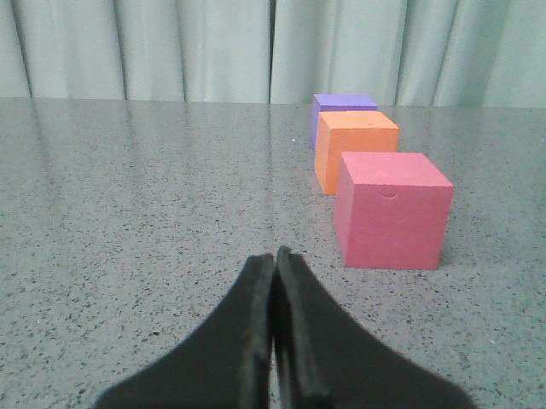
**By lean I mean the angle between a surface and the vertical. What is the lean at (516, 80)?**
1°

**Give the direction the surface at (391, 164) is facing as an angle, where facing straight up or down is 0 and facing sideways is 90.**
0°

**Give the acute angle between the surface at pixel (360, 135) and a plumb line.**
2°

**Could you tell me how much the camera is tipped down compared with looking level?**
26°

